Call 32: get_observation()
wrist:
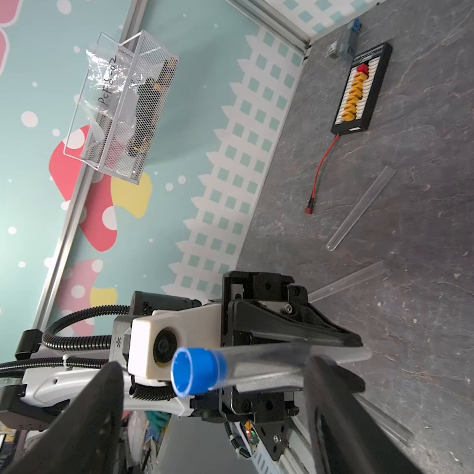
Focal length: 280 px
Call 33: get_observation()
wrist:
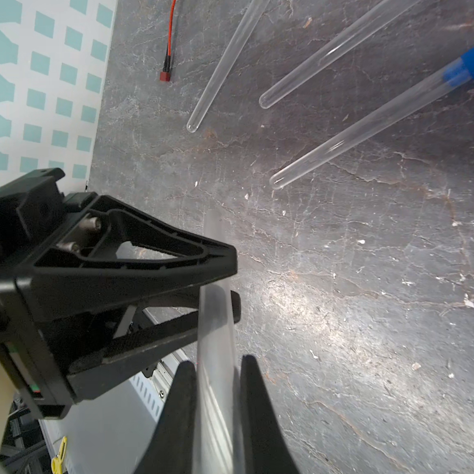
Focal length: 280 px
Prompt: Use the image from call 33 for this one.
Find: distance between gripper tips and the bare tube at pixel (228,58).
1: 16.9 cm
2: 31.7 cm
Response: 2

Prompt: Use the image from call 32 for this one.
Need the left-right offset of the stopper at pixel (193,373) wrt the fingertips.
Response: 0.8 cm to the left.

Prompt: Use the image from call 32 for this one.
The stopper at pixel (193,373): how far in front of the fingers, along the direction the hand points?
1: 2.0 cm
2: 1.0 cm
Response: 2

